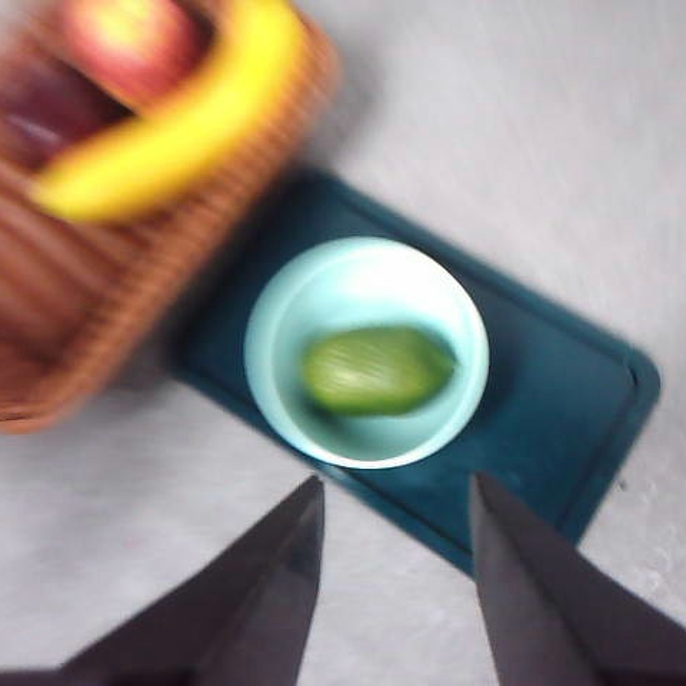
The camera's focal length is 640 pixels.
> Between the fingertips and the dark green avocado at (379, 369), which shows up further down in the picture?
The fingertips
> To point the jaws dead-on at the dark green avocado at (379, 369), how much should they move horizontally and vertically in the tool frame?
0.8 centimeters to the left and 6.4 centimeters down
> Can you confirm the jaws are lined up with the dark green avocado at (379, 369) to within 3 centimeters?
No
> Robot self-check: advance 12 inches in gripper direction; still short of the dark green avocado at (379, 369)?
No
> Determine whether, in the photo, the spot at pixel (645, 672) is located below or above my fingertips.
Below
